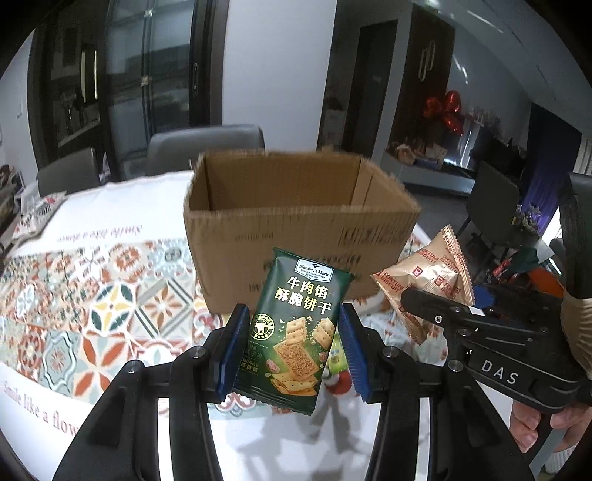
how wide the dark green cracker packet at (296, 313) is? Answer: My estimate is 0.043 meters.
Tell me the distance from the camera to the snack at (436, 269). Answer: The camera is 0.146 meters from the snack at (436, 269).
